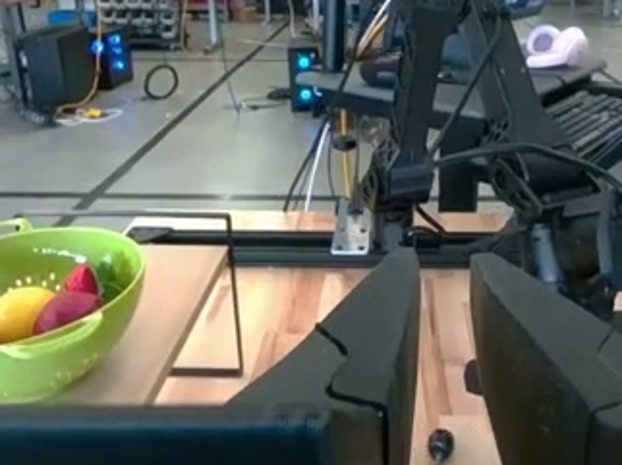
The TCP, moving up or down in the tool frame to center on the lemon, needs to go 16.9 cm down.
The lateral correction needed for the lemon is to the left.
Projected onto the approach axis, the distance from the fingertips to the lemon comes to 23.3 cm.
